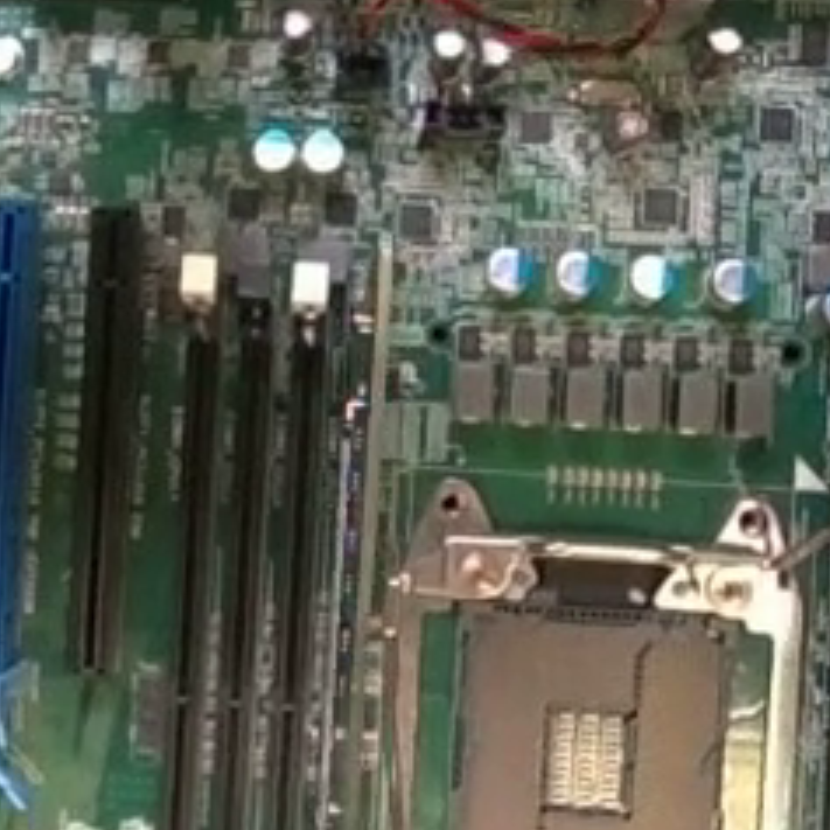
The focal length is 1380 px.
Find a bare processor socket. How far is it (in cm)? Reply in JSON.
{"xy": [590, 754], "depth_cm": 26.3}
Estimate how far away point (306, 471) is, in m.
0.267
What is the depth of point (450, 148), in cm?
26.8
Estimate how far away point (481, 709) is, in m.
0.265
